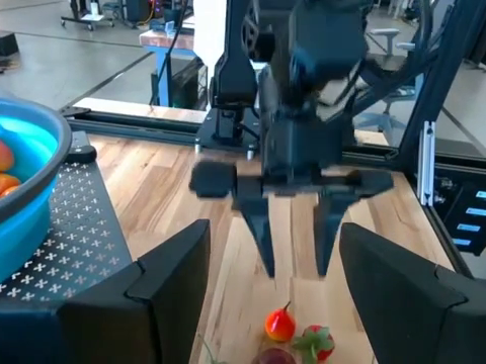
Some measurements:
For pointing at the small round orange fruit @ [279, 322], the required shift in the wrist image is down.
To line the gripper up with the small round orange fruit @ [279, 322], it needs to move 0.024 metres right.
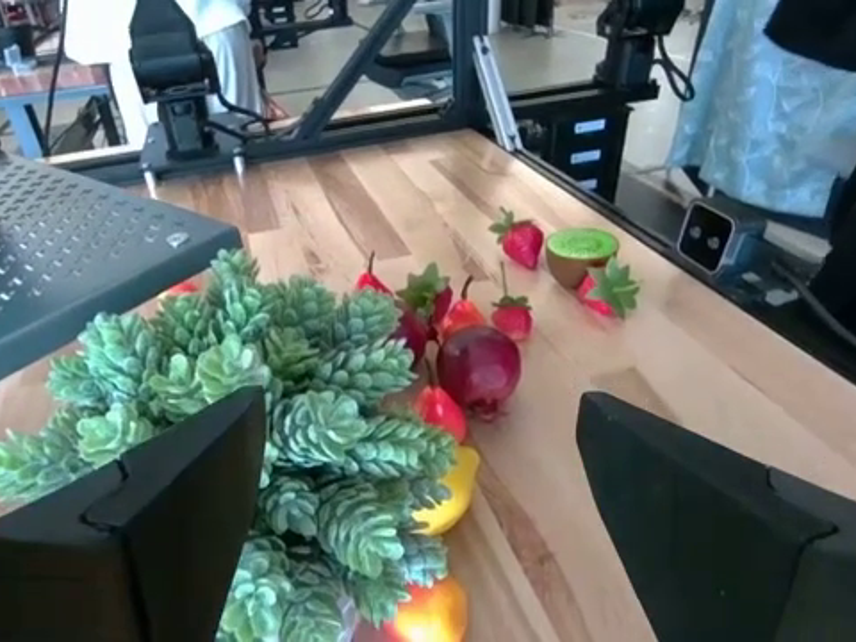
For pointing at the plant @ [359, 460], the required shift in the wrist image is down.
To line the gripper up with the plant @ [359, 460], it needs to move 0.014 metres left.
